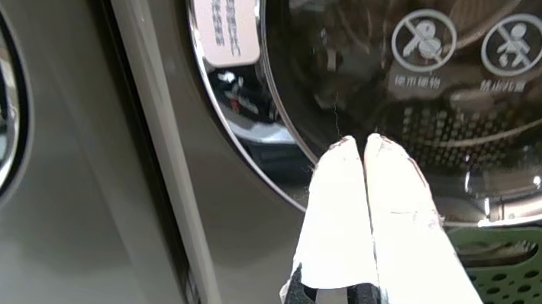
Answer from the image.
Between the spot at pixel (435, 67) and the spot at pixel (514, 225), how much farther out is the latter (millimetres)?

~84 mm.

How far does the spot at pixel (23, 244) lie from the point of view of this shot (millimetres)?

~640 mm.

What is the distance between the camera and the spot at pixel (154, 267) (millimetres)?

~694 mm.

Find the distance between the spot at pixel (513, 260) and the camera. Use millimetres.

~541 mm.

